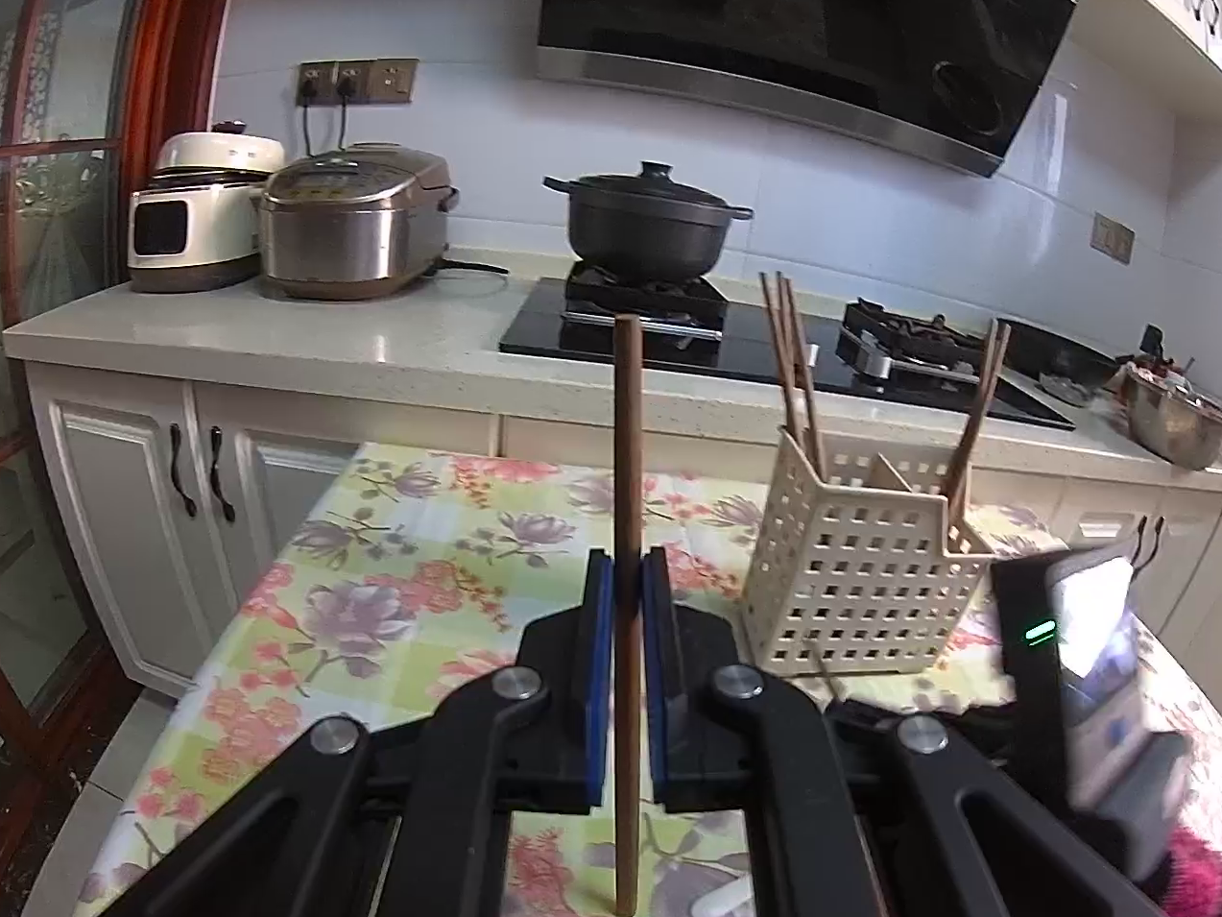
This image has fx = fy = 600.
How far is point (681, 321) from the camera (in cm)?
77.1
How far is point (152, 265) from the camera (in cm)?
66.9
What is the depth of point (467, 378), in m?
0.55
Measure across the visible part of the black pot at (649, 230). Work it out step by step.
True size ≈ 22.7 cm
Edge pixels: (568, 181), (716, 261)
Size in the image = √((716 - 568)² + (261 - 181)²) = 168 px
